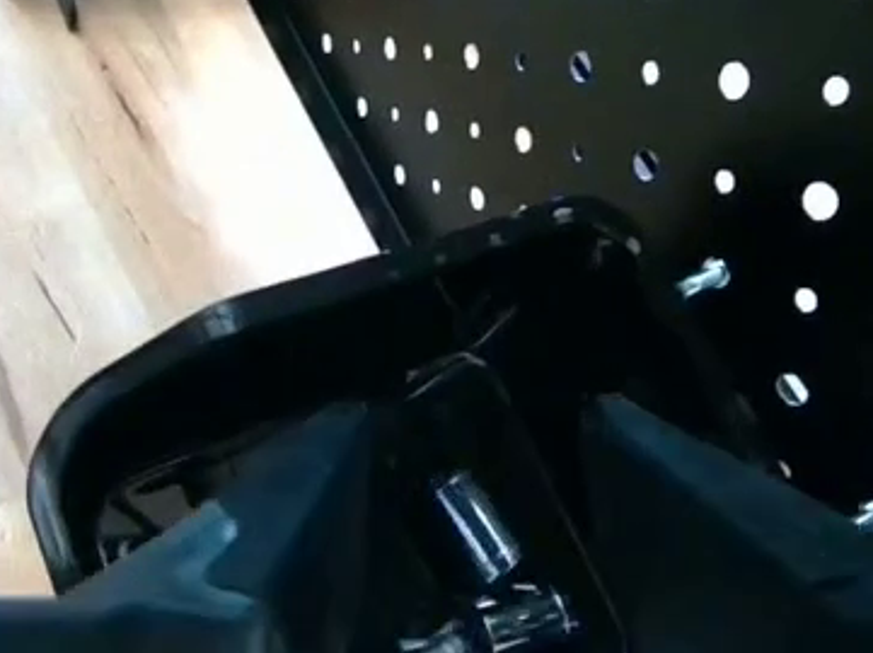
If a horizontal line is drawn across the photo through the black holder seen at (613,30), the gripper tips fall below it.
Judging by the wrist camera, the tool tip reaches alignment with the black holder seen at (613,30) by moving up.
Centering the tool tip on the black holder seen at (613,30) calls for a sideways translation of 29 millimeters to the right.
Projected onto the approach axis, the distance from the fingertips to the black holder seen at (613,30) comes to 66 millimeters.
